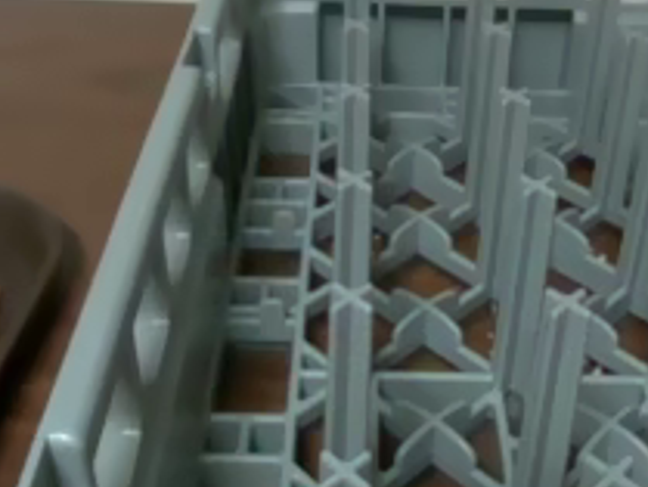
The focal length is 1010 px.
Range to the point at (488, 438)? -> About 31.2 cm
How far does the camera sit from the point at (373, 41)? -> About 48.2 cm
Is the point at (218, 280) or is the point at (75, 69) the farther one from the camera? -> The point at (75, 69)
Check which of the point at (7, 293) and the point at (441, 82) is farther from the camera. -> The point at (441, 82)
